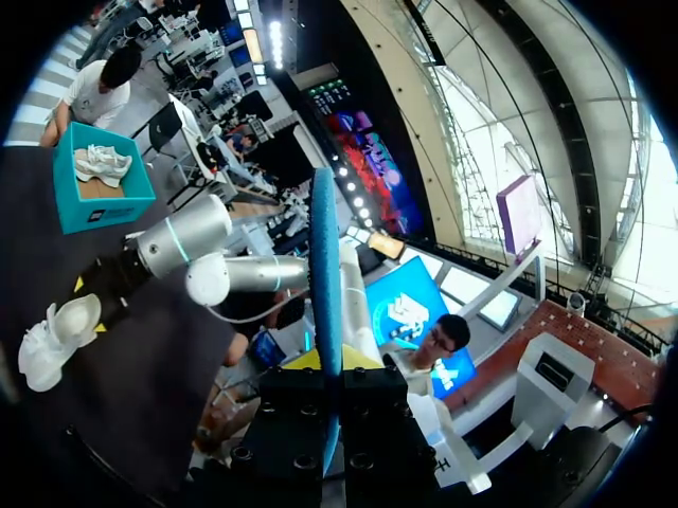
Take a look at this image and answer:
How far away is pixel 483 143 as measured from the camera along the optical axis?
4116 millimetres

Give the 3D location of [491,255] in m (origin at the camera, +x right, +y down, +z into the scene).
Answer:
(3.639, -0.083, 4.403)

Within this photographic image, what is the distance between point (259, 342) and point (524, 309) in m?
3.189

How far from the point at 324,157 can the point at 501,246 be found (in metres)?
5.480

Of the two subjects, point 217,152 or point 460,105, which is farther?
point 460,105

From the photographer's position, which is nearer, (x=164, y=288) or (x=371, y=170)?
(x=164, y=288)

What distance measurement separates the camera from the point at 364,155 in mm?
6089

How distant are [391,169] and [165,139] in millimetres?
5944

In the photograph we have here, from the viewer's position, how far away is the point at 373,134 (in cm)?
591.4

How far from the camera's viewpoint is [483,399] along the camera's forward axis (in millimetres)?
1473

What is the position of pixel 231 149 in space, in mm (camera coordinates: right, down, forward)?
(-1682, -1747, 2991)

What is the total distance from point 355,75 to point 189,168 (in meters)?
5.675

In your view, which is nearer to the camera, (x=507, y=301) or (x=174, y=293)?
(x=174, y=293)

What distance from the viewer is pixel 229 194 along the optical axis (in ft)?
7.544

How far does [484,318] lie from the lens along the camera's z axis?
2.302 metres

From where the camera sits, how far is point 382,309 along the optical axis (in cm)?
138.1

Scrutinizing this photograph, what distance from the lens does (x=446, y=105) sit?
423.6 cm
